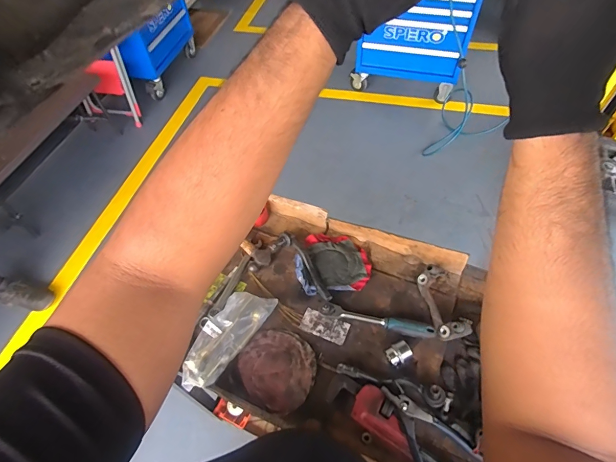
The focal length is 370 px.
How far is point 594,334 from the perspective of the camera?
0.23 meters

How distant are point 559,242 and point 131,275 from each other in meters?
0.29

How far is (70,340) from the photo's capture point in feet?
0.79

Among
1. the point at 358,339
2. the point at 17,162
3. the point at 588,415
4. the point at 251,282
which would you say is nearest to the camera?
the point at 588,415

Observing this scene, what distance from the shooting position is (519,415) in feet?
0.89

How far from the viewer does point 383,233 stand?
2.822 ft

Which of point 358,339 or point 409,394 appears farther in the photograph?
point 358,339

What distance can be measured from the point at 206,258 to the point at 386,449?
0.57 metres

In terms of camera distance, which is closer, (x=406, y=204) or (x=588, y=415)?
(x=588, y=415)

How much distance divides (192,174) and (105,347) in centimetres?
12.8

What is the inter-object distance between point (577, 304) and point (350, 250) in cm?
63.9

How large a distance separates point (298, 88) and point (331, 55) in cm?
3.4

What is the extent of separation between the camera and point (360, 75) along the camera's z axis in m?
2.67

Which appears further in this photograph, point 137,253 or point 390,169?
point 390,169

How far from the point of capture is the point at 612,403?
23.4 centimetres

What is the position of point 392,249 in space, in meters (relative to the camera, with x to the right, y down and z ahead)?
(0.205, 0.046, 0.890)

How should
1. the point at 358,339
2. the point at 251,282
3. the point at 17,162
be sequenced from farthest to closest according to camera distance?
the point at 17,162 → the point at 251,282 → the point at 358,339

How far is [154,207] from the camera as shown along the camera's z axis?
0.26m

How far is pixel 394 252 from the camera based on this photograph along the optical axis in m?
0.89

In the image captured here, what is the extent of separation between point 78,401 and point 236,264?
665 millimetres

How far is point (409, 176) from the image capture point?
2.06 meters

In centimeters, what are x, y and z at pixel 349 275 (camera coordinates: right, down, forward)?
(9.5, 10.3, 84.3)

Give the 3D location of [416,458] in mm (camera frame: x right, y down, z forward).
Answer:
(181, 380, 611)
